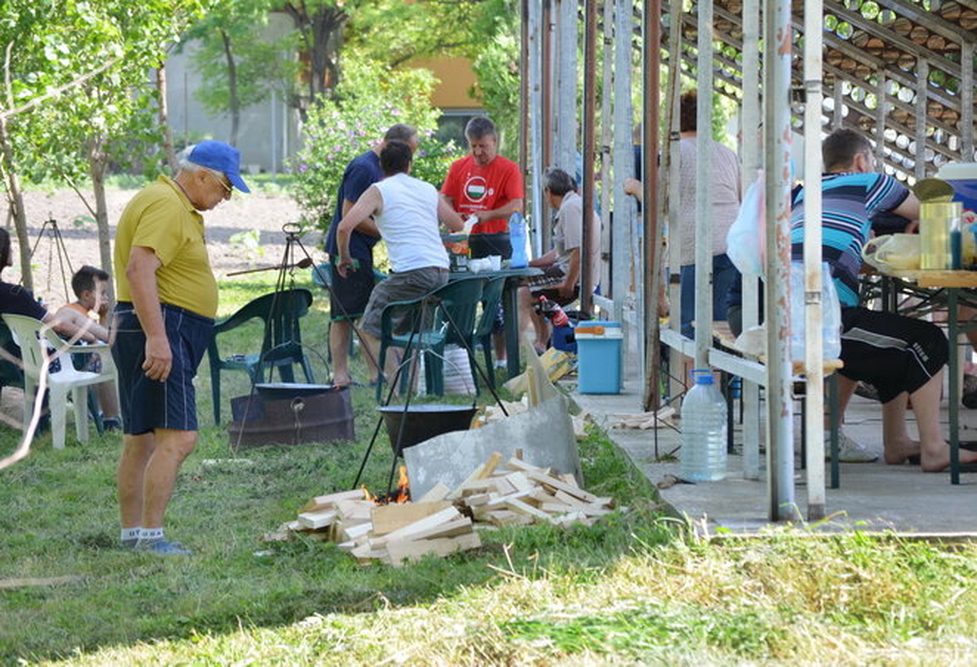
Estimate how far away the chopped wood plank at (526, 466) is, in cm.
1272.4
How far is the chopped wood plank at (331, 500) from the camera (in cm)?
1245.2
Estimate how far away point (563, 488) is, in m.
12.281
